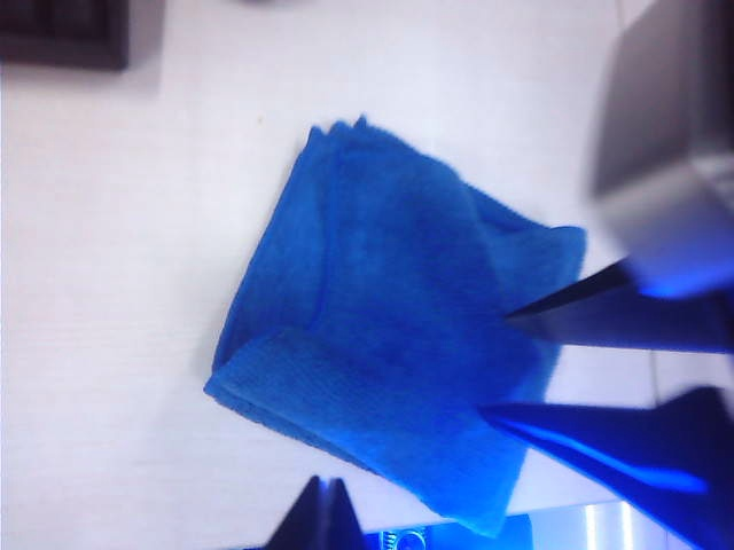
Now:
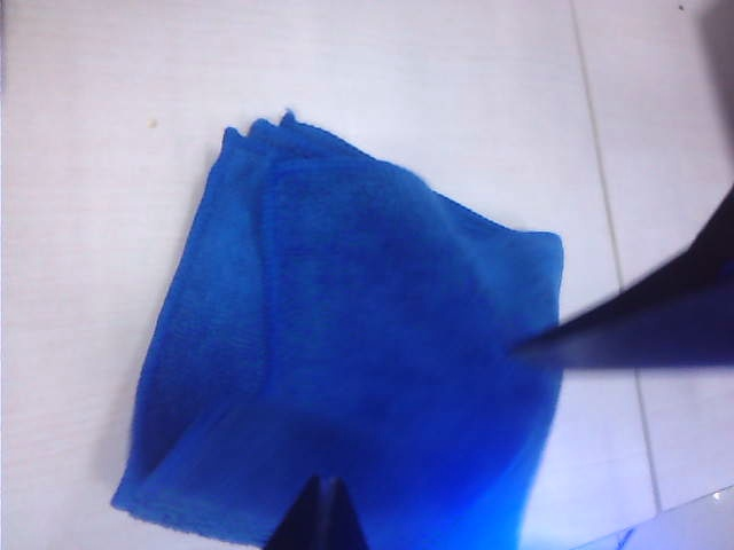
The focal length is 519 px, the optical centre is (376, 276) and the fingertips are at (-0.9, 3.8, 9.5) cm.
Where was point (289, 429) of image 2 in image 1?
[322, 356]
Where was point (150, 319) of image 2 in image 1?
[243, 264]
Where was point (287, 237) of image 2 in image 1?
[343, 211]
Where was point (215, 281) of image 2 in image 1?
[292, 240]
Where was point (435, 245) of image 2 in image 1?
[455, 226]
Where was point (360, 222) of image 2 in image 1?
[399, 203]
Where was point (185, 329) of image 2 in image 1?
[267, 273]
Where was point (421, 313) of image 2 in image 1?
[438, 281]
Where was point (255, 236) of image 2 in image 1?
[323, 210]
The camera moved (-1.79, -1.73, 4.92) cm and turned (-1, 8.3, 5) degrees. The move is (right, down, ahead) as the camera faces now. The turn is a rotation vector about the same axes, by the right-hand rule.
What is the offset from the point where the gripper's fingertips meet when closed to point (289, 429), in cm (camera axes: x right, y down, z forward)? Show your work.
Match in image 1: (322, 356)
Lens distortion: small
Without the rotation = (322, 356) rotated by (1, -8.3, -5) degrees = (252, 356)
Shift in y = 356 - 429 = -73 px
Pixels from centre = 356 - 276 = 80 px
Depth = (focal length * move down - pixels from centre * move ahead) / shift = (519 * (-1.73) - 80 * 4.92) / (-73) = (-897.87 - 393.6) / (-73) = -1291.47 / (-73) = 17.7 cm
Right of the camera = (x - centre x) * depth / focal length = (289 - 376) * 17.7 / 519 = -3.0 cm
Down from the camera = (y - centre y) * depth / focal length = (429 - 276) * 17.7 / 519 = 5.2 cm
Offset = (right, down, depth) - fingertips = (-3.0, 5.2, 17.7) - (-0.9, 3.8, 9.5) = (-2.1, 1.4, 8.2) cm
Between the fingers? no
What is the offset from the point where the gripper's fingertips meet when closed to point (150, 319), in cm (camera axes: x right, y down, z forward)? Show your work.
Match in image 1: (243, 264)
Lens distortion: small
Without the rotation = (243, 264) rotated by (1, -8.3, -5) degrees = (158, 270)
Shift in y = 270 - 319 = -49 px
Pixels from centre = 270 - 276 = -6 px
Depth = (focal length * move down - pixels from centre * move ahead) / shift = (519 * (-1.73) - (-6) * 4.92) / (-49) = (-897.87 - (-29.52)) / (-49) = -868.35 / (-49) = 17.7 cm
Right of the camera = (x - centre x) * depth / focal length = (150 - 376) * 17.7 / 519 = -7.7 cm
Down from the camera = (y - centre y) * depth / focal length = (319 - 276) * 17.7 / 519 = 1.5 cm
Offset = (right, down, depth) - fingertips = (-7.7, 1.5, 17.7) - (-0.9, 3.8, 9.5) = (-6.8, -2.3, 8.2) cm
Between the fingers? no
